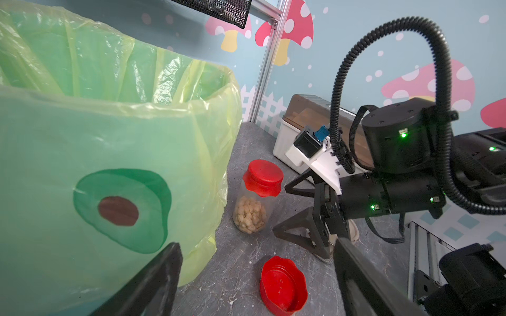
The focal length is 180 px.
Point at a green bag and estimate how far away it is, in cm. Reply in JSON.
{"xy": [120, 115], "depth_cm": 7.0}
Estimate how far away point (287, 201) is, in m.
0.47
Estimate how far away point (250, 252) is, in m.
0.32
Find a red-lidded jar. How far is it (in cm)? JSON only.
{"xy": [262, 178], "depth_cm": 29.2}
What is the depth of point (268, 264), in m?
0.29
